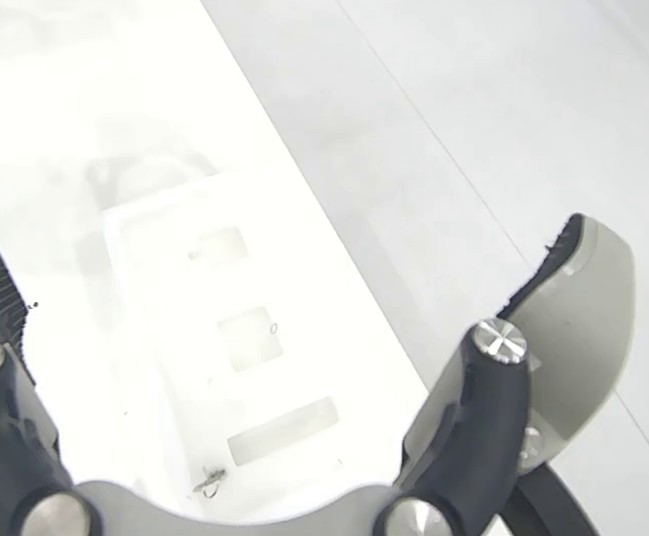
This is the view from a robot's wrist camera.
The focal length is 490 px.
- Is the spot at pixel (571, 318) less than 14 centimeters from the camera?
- yes
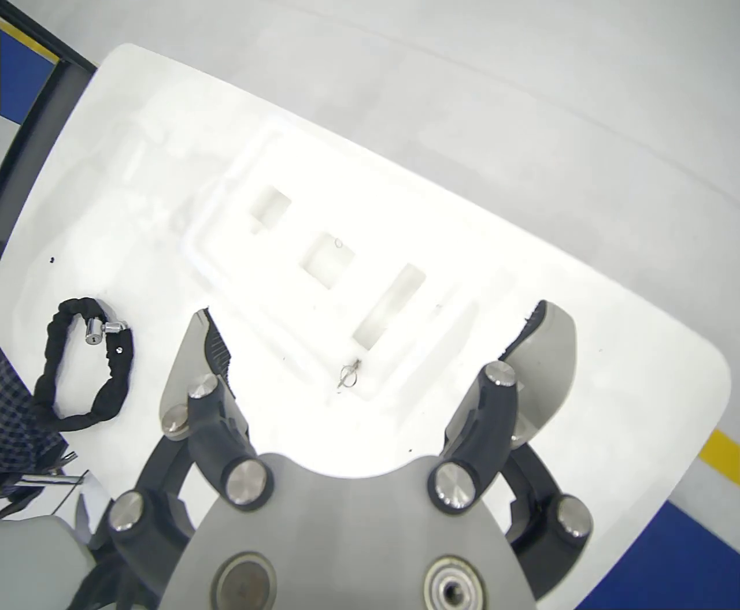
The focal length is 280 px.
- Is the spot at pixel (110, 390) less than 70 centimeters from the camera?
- yes
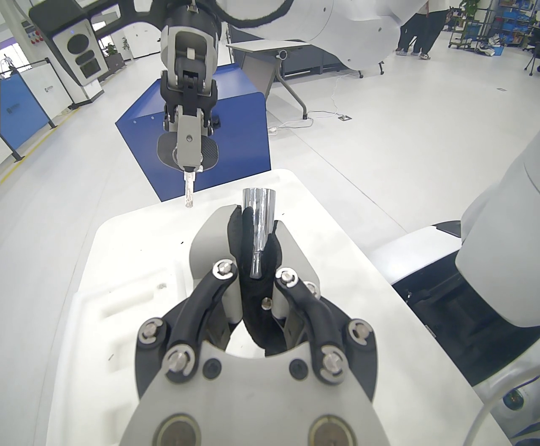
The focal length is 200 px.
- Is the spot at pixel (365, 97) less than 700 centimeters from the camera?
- yes
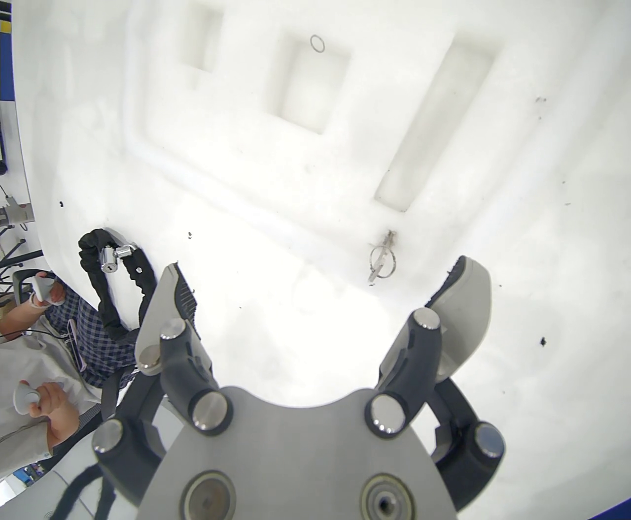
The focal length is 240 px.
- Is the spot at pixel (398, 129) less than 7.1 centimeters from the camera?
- no
